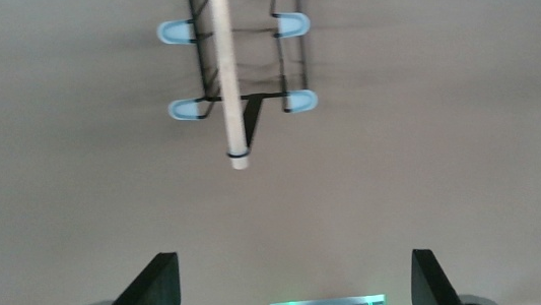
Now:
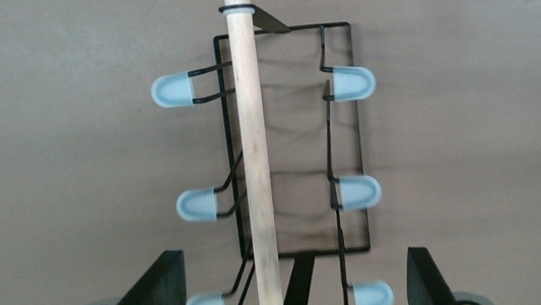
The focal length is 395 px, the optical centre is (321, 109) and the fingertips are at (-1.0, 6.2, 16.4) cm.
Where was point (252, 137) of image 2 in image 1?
out of view
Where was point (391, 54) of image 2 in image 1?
out of view
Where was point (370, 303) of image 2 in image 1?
[301, 104]
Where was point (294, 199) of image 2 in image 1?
[247, 52]
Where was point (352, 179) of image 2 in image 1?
[288, 15]
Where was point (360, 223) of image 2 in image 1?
[300, 72]
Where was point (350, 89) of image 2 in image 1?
out of view
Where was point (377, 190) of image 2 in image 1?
[306, 23]
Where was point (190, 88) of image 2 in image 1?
out of view
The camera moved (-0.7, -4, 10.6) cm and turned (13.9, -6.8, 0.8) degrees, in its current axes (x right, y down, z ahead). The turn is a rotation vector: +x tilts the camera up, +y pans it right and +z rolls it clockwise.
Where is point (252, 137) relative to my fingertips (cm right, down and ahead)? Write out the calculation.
Same point in image 1: out of view, so can't triangulate
Depth by eye ≈ 20.6 cm
Right of the camera = (x - centre x) · depth / focal length = (252 - 321) · 20.6 / 395 = -3.6 cm
Down from the camera = (y - centre y) · depth / focal length = (137 - 109) · 20.6 / 395 = 1.5 cm
Offset = (right, down, depth) - fingertips = (-3.6, 1.5, 20.6) - (-1.0, 6.2, 16.4) = (-2.6, -4.7, 4.2) cm
Between the fingers? no
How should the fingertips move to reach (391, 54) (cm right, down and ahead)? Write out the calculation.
Same point in image 1: out of view, so can't triangulate
Depth by eye ≈ 37.8 cm
Right of the camera = (x - centre x) · depth / focal length = (391 - 321) · 37.8 / 395 = 6.7 cm
Down from the camera = (y - centre y) · depth / focal length = (54 - 109) · 37.8 / 395 = -5.3 cm
Offset = (right, down, depth) - fingertips = (6.7, -5.3, 37.8) - (-1.0, 6.2, 16.4) = (7.7, -11.5, 21.4) cm
Between the fingers? no
